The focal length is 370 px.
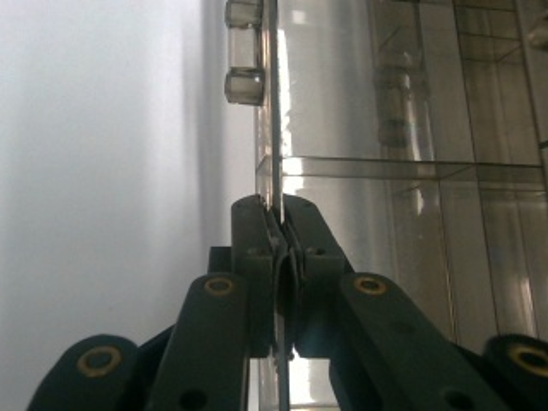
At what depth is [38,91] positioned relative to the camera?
0.475 ft

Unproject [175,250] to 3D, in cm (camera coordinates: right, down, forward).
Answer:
(-4.0, 1.8, 14.7)

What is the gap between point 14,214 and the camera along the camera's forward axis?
135 millimetres

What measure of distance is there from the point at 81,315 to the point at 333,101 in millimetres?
142

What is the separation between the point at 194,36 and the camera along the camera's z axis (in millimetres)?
166

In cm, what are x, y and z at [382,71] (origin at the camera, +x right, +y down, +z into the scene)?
(5.3, -6.6, 18.7)

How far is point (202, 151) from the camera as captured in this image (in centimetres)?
15.8

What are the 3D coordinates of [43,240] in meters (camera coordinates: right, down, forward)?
(-0.089, 0.014, 0.136)

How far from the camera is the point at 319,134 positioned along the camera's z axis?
17.3 cm

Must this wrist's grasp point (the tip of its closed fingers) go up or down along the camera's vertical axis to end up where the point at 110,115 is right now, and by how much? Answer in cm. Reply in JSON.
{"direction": "up", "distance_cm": 4.4}

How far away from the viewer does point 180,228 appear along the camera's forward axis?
14.9 cm

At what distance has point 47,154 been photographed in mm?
141

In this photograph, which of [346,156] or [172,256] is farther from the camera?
[346,156]

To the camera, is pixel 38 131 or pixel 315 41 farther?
pixel 315 41

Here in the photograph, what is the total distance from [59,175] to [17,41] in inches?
2.40

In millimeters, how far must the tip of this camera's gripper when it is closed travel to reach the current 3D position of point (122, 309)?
71

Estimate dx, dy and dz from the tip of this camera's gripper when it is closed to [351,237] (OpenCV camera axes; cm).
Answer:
(3.5, 0.7, 5.4)

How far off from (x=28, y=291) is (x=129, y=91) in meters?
0.090

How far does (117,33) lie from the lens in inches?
6.20

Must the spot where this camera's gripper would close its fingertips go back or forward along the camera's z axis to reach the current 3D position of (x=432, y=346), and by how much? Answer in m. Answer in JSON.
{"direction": "back", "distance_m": 0.055}

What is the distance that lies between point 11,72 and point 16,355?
11.2cm

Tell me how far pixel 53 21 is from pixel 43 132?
51 mm

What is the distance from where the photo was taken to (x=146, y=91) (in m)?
0.156

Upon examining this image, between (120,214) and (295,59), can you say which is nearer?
(120,214)

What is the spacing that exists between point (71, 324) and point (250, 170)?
0.094 m
